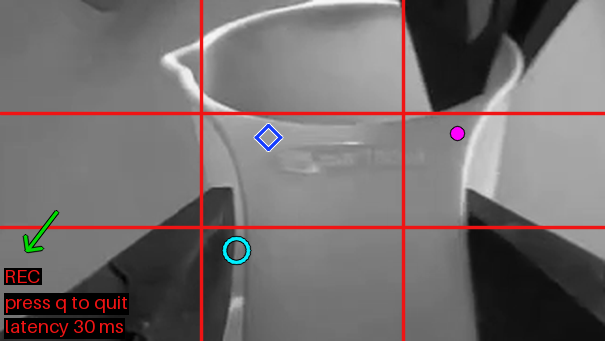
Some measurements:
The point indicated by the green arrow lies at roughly 24.3 cm from the camera.
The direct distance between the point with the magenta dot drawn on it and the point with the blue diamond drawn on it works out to 3.3 cm.
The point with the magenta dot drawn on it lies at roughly 10.5 cm from the camera.
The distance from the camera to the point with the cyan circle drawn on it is 10.3 cm.
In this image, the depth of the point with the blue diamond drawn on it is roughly 10.7 cm.
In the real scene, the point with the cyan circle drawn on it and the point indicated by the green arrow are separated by 17.2 cm, point to point.
